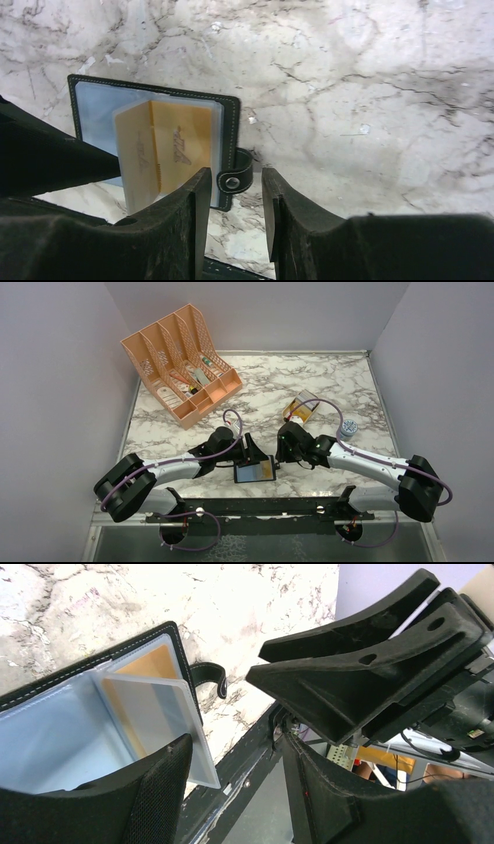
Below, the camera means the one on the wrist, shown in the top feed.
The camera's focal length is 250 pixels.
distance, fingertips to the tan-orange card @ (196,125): 7.0 centimeters
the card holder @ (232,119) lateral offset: left: 0.6 centimeters
